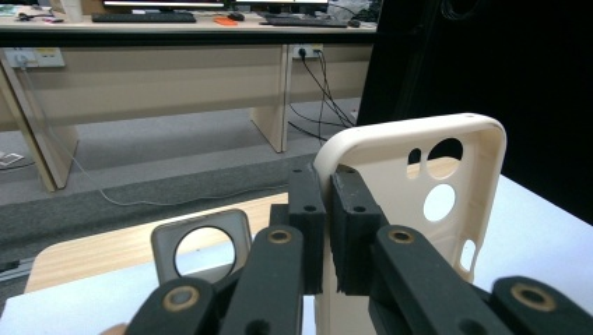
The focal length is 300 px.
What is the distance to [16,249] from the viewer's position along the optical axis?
1217 millimetres

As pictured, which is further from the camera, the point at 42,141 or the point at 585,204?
the point at 42,141

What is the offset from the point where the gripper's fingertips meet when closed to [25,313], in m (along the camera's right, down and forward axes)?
(-0.293, 0.146, 0.204)

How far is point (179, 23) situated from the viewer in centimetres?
141.5

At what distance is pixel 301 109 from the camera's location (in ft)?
8.179

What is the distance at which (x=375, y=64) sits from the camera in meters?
1.457

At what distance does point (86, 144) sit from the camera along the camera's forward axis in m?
1.913

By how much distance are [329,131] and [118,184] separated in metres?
1.404

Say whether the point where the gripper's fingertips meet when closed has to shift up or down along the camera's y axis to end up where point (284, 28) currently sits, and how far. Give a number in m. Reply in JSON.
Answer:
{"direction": "up", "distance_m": 0.579}

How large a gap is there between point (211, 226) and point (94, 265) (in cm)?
24.7

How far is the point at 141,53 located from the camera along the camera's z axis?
137.4 centimetres

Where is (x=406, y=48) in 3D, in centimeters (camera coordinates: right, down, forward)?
(50.7, -55.1, 138.8)

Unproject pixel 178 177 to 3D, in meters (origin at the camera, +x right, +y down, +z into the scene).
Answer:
(-0.654, 0.056, 1.686)

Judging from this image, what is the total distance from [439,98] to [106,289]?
1.416 m

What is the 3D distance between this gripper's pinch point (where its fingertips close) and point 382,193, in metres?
0.034

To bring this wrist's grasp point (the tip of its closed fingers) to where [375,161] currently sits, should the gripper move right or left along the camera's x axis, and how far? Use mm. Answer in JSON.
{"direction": "right", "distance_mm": 23}

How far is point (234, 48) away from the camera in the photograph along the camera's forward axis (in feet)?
4.977

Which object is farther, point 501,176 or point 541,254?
point 501,176

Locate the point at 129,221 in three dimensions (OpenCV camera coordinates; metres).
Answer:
(-0.767, 0.246, 1.390)

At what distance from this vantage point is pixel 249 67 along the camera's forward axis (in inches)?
63.23

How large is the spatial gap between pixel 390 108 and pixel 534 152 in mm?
675

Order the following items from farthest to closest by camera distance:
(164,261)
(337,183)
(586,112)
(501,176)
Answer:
(586,112), (501,176), (164,261), (337,183)

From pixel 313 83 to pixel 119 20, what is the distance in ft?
3.313

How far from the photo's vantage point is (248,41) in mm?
1107

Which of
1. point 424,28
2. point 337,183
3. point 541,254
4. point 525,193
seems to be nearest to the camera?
point 337,183

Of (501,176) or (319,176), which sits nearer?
(319,176)

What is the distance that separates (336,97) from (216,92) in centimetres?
73.0
